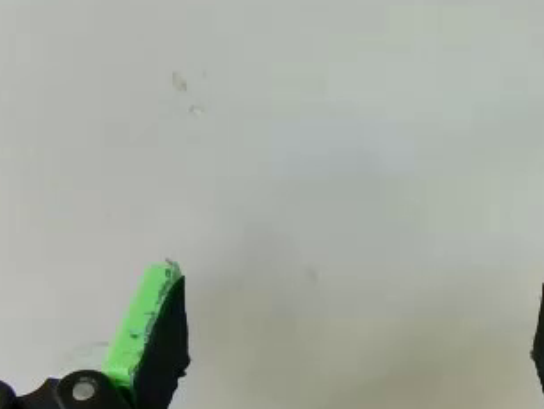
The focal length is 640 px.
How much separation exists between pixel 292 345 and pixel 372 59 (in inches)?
4.49

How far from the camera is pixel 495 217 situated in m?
0.228

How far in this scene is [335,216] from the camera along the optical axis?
24.2 cm

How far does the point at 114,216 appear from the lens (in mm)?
263

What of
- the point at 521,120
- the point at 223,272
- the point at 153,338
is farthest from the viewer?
the point at 223,272

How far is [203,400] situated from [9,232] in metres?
0.113

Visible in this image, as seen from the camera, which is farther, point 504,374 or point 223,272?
point 223,272

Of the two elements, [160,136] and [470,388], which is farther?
[160,136]

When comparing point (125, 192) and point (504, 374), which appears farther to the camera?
point (125, 192)

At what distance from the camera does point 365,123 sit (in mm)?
238

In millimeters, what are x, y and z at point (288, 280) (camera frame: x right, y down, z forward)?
(6, 29, 246)

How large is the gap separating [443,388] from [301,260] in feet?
0.241

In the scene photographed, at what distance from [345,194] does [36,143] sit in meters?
0.137

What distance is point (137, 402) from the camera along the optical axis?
0.110m

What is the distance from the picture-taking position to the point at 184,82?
0.255m

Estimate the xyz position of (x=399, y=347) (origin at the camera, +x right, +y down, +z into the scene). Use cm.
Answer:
(4.7, 5.5, 23.7)

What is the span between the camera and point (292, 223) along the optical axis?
0.245 m

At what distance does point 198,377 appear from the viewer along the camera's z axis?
255mm

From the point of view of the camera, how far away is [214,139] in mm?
252

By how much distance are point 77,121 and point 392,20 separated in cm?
13.8

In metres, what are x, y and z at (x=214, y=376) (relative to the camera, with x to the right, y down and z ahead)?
(-0.024, 0.069, 0.254)

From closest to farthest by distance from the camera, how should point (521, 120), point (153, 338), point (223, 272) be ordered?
point (153, 338) < point (521, 120) < point (223, 272)

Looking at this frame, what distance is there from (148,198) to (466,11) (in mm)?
146
